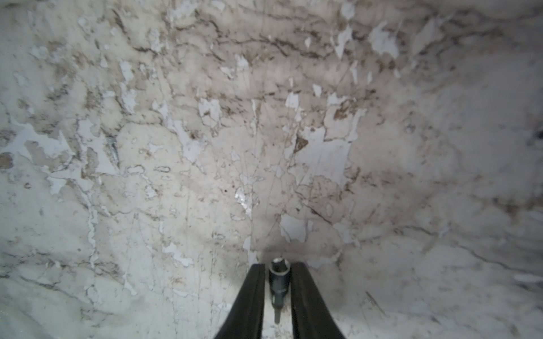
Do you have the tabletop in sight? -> yes
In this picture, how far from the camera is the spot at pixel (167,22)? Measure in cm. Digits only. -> 8.3
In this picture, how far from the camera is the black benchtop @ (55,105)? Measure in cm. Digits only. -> no black benchtop visible
